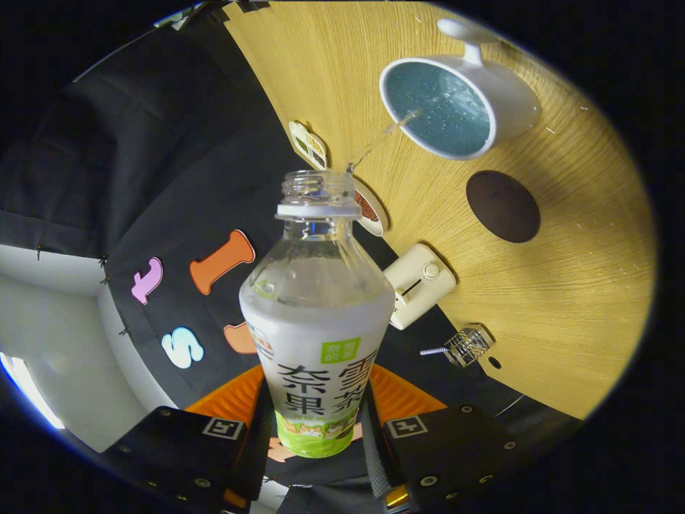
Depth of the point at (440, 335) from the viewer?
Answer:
67.0 centimetres
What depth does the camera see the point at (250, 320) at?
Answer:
7.6 centimetres
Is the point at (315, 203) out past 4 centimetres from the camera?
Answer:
yep
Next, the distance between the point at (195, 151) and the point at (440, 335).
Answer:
137.6 centimetres
